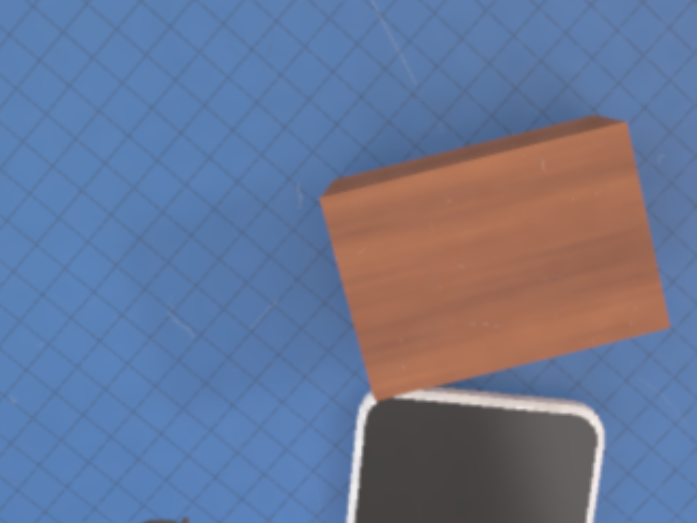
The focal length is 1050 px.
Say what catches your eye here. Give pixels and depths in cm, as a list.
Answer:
- block (495, 255): 24.9 cm

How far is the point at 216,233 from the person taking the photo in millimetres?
299

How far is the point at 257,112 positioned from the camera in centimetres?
29.3

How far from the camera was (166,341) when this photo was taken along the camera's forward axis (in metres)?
0.305

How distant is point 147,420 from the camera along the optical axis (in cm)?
31.0

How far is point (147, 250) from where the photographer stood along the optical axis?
0.301m

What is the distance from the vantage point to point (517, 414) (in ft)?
0.966

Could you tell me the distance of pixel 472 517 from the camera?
301 mm

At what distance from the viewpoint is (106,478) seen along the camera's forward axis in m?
0.314

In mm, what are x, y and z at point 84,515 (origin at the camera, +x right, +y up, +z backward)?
(-76, -74, -316)
